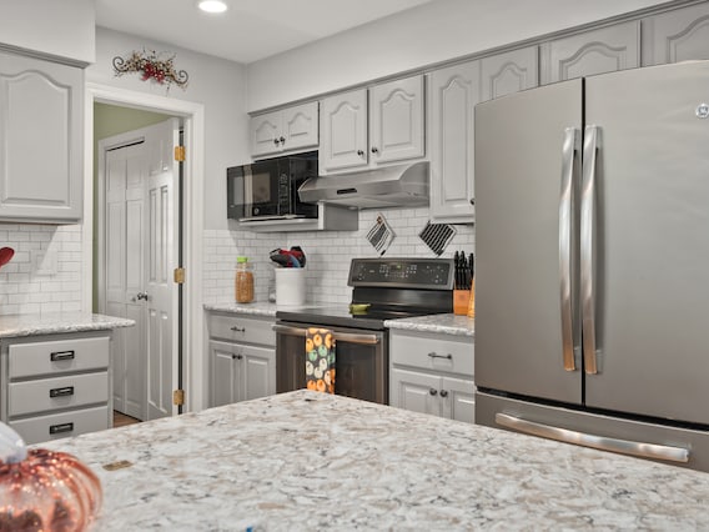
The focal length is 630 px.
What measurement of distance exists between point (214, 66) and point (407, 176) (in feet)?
5.71

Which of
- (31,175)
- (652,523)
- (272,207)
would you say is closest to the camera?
(652,523)

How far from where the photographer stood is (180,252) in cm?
420

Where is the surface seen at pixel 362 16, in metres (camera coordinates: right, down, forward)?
(0.05, -1.39, 3.55)

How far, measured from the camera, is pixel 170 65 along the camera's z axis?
3.97m

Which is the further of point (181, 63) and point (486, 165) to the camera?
point (181, 63)

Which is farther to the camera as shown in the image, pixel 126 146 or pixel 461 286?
pixel 126 146

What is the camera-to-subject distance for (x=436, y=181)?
3.30m

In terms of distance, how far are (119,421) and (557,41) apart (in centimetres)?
378

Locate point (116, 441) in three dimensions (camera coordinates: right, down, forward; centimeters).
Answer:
(-41, 30, 109)

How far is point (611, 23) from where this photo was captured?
8.94 ft

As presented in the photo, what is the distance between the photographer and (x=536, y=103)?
2.25 meters

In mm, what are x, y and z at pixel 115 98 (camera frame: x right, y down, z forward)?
(-1399, -983, 3718)

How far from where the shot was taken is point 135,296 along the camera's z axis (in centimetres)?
456

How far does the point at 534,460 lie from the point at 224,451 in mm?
493

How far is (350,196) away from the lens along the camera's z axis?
11.7 ft

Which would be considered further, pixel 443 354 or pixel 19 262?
pixel 19 262

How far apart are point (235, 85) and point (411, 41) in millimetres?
1457

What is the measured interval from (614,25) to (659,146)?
1013 mm

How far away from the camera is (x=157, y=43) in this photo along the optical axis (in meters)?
3.91

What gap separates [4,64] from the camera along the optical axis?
119 inches

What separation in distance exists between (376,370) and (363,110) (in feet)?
5.05

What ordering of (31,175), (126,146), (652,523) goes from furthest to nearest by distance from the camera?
(126,146) > (31,175) > (652,523)
